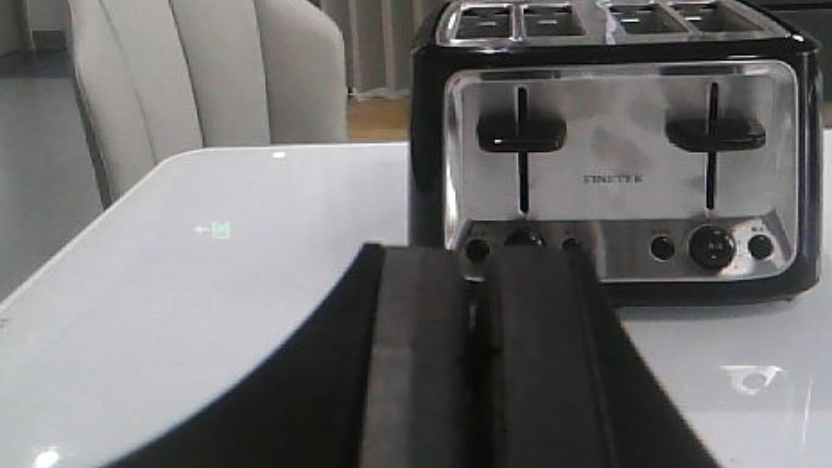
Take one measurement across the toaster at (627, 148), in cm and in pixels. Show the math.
True size ~ 24.8 cm
Endpoints: (411, 148), (820, 148)
Size in pixels = 820 - 411 = 409 px
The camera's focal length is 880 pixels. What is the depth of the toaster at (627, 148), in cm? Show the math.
Depth = focal length * true size / size in pixels = 880 * 24.8 / 409 = 53.4 cm
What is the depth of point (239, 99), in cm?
161.7
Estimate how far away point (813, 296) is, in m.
0.582
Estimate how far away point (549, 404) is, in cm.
8.1
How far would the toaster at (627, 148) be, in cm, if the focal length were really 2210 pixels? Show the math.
Depth = focal length * true size / size in pixels = 2210 * 24.8 / 409 = 134.0 cm
